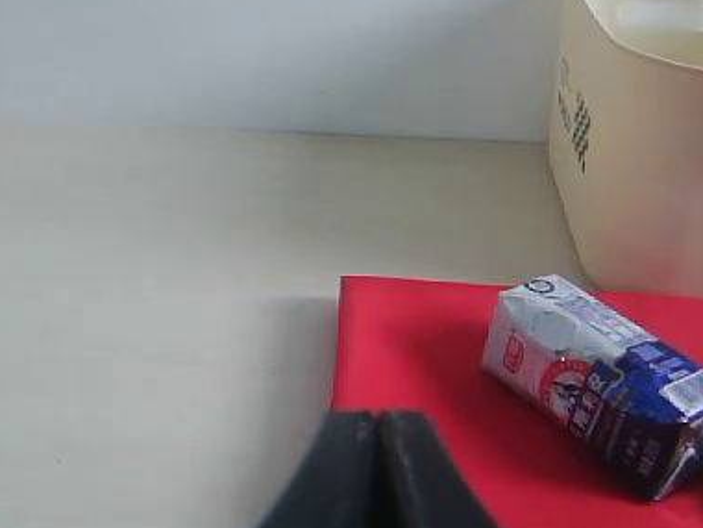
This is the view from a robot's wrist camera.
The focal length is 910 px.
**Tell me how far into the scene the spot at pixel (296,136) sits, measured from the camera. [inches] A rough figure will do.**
28

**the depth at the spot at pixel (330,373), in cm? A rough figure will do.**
46

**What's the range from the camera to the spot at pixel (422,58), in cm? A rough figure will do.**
66

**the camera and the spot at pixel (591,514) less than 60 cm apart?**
yes

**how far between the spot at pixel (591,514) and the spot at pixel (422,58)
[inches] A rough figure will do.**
15

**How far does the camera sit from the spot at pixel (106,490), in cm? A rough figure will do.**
39

